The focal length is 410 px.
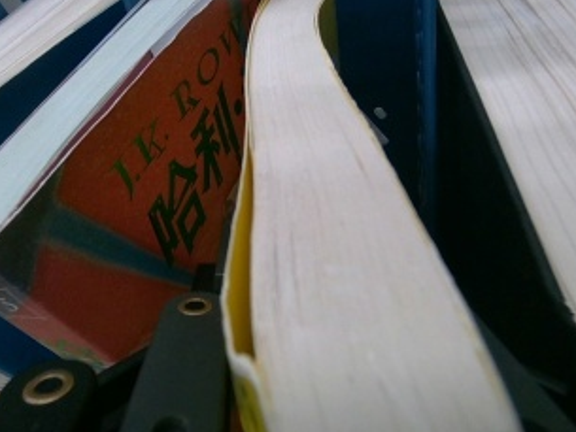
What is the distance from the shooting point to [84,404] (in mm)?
58

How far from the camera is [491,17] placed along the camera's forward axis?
133 millimetres

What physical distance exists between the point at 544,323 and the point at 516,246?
20 mm

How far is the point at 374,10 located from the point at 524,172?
0.138 metres

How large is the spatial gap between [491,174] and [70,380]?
0.092 meters

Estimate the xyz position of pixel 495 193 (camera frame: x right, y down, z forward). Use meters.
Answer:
(0.045, -0.005, 0.092)

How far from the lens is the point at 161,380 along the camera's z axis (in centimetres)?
5.9

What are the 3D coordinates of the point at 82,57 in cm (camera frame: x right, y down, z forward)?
(-6.6, -5.1, 12.7)

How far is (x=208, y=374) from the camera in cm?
6.1

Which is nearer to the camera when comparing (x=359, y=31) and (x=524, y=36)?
(x=524, y=36)

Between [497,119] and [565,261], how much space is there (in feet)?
0.134

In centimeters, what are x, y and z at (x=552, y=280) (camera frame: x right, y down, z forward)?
(4.2, 1.0, 6.9)

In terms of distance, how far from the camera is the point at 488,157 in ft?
0.313

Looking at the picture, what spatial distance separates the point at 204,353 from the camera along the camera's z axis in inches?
2.55

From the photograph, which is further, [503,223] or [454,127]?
[454,127]

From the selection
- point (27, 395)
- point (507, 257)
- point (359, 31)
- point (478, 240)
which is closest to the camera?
point (27, 395)

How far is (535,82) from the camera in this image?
106mm

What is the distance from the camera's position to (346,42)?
20.8cm

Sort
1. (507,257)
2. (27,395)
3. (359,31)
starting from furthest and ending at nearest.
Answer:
1. (359,31)
2. (507,257)
3. (27,395)

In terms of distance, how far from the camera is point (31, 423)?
0.177 feet

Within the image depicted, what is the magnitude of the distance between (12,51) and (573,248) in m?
0.156

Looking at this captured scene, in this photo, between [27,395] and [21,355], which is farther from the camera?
[21,355]

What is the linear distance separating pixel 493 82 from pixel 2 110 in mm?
132
